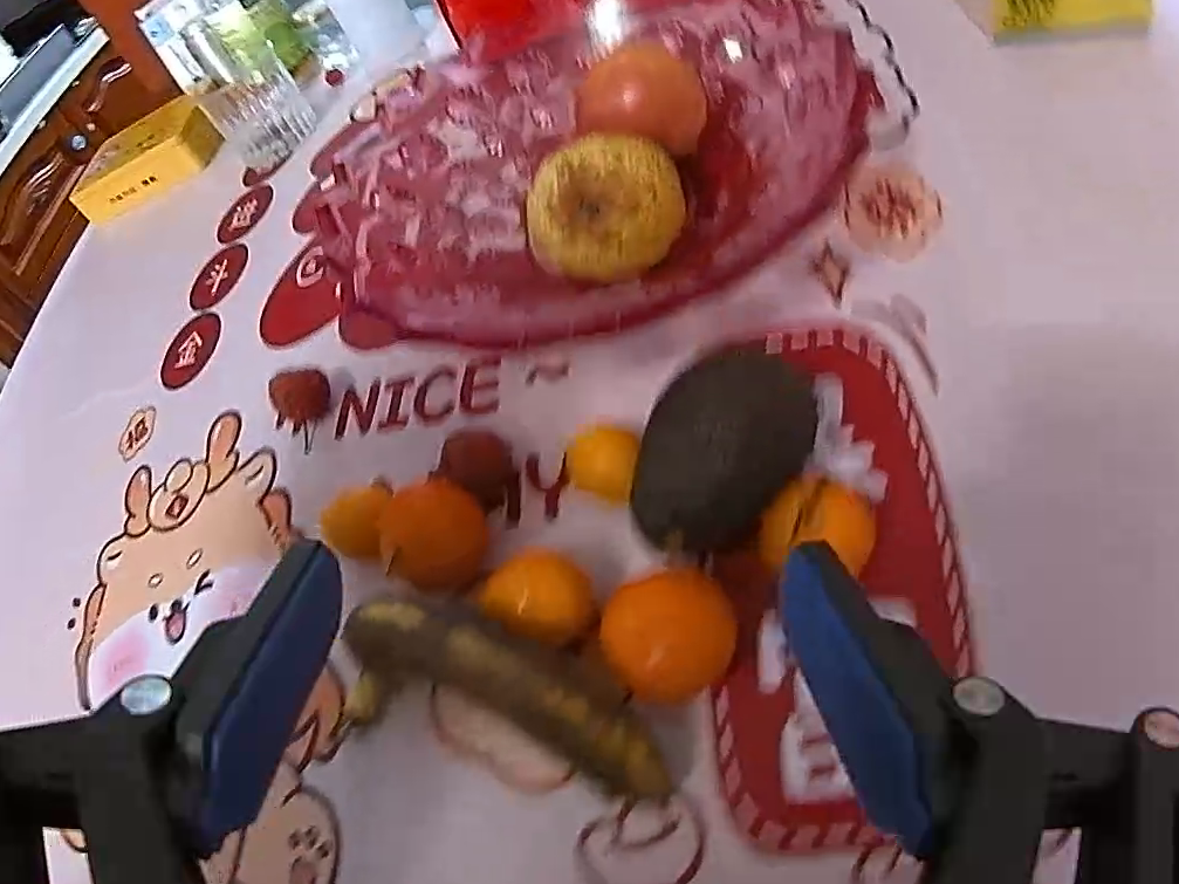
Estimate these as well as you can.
Would a person carrying the dark avocado over to the yellow tissue box seen at (177, 142) have to move it toward the right or the left side of the photo?

left

Starting from the yellow tissue box seen at (177, 142), which way in the image do you go to reach the dark avocado: up or down?

down

Thinking about the yellow tissue box seen at (177, 142), would the dark avocado need to go farther away from the camera or closer to the camera to end up in the same spot?

farther

For grasp planning: is the width of the dark avocado less than 9 centimetres? Answer yes or no.

Yes.

